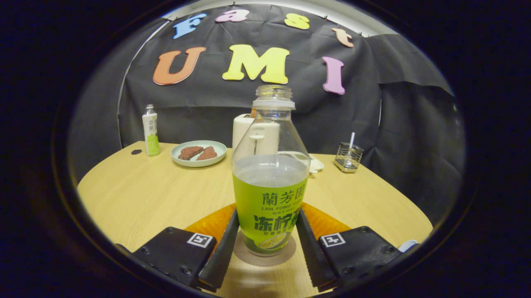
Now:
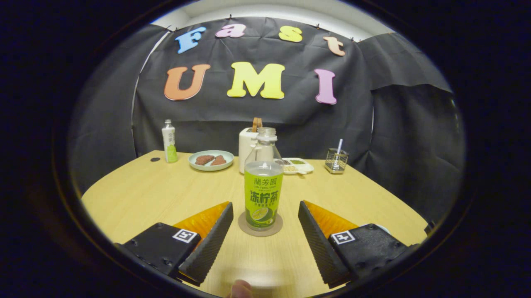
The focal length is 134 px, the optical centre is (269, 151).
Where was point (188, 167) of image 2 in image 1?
[171, 162]
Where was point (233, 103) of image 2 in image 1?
[229, 87]
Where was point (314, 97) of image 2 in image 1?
[321, 85]
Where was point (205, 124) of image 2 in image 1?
[195, 111]
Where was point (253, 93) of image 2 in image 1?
[252, 77]
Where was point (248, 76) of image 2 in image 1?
[248, 59]
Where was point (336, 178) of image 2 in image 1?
[348, 177]
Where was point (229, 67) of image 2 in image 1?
[227, 49]
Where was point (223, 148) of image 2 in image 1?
[214, 138]
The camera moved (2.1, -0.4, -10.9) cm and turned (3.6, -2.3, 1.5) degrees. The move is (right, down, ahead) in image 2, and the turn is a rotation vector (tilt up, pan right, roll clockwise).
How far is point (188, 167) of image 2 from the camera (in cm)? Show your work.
In image 1: (171, 162)
Lens distortion: too large to triangulate
Estimated depth: about 49.3 cm
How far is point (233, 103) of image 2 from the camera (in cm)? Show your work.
In image 1: (229, 87)
Lens distortion: too large to triangulate
Estimated depth: about 67.7 cm
